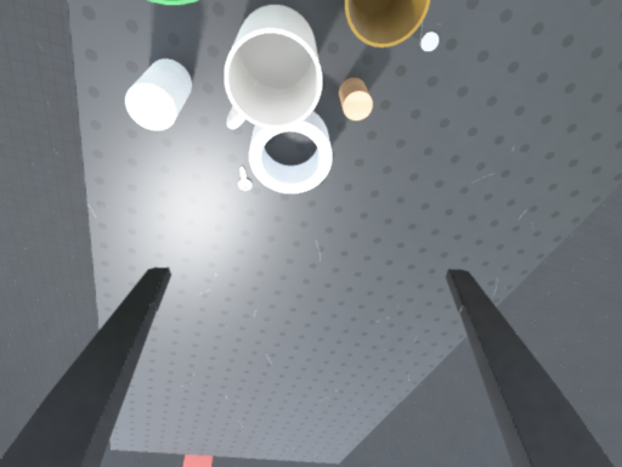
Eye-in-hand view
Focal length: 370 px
So how far away from us is the key near [244, 180] in this picture?
About 53.4 centimetres.
So how far away from us is the cylinder near [355, 99] in this picture?
About 41.8 centimetres.
So how far away from us is the coin near [429, 41] in this picture?
About 42.4 centimetres.
So how far away from us is the spot at pixel [444, 193] in this picture?
About 56.9 centimetres.
So how far away from us is the mug near [272, 69] in this picture?
About 43.4 centimetres.
So how far away from us is the spot at pixel [532, 89] in this picture?
About 46.7 centimetres.
Depth to the spot at pixel [181, 156], please.
About 50.7 centimetres.
Tell me the distance from the camera to the spot at pixel [27, 77].
About 106.3 centimetres.
